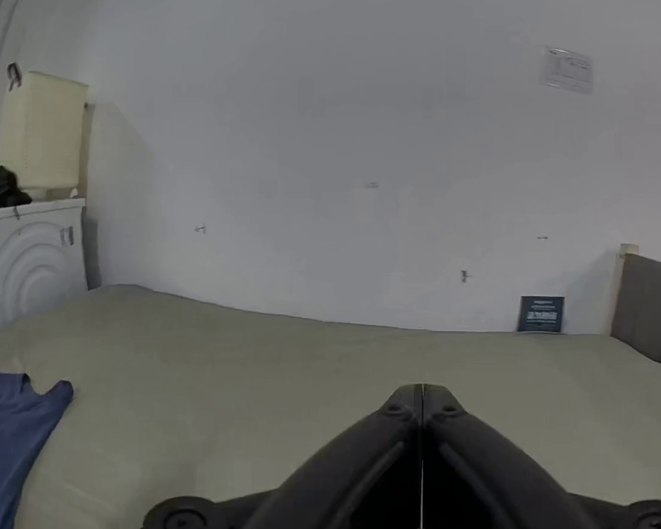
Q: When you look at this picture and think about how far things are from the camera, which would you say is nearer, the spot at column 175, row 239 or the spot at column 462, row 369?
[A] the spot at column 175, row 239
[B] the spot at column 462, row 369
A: [B]
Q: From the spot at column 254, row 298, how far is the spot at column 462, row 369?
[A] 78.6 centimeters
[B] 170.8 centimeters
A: [A]
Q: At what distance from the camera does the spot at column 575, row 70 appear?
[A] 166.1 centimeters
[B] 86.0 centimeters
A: [B]
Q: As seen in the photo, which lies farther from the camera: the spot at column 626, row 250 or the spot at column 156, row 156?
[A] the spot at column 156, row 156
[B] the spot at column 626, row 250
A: [A]
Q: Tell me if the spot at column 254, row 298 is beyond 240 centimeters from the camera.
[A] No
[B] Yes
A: [A]
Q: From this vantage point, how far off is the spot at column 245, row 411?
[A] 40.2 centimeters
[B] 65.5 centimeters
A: [B]
